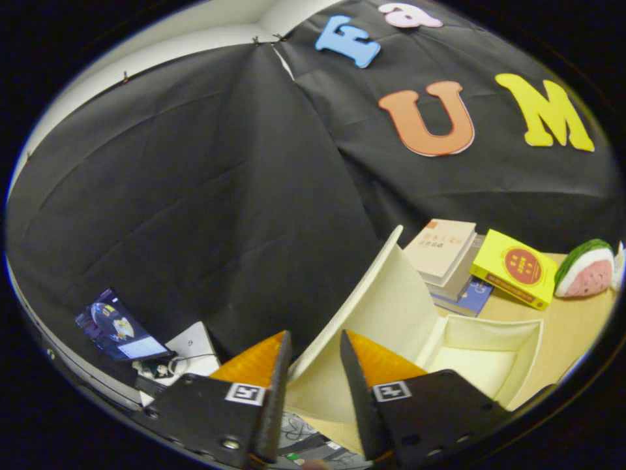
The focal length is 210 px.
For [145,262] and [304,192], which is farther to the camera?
[304,192]

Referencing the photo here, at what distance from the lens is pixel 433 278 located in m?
0.46

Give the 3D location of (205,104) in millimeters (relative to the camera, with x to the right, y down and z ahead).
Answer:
(-440, -611, 600)

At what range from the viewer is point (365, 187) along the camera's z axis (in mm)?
973

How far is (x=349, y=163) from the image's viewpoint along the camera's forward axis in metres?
0.96

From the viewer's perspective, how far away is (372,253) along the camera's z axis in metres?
1.05

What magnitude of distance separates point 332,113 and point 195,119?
64.1cm

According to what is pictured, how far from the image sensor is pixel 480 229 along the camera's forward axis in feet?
2.05

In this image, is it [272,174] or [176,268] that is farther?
[272,174]

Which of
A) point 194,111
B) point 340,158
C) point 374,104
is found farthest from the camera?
point 340,158

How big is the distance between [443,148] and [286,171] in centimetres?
62.9

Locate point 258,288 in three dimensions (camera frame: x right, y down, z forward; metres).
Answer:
(-0.224, 0.249, 0.819)

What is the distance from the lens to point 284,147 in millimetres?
801

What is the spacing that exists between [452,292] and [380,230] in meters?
0.66

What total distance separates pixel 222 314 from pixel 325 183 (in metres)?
0.78

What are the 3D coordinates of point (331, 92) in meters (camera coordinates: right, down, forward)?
(0.084, -0.806, 0.798)

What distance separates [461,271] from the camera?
1.447 ft

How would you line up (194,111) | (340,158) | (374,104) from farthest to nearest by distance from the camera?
(340,158)
(374,104)
(194,111)

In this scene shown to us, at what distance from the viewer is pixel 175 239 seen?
2.122ft

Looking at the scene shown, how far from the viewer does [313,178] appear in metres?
0.88

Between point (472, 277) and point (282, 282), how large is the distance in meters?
0.71

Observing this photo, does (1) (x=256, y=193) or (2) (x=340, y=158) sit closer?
(1) (x=256, y=193)

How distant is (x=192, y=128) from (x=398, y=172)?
2.849 ft
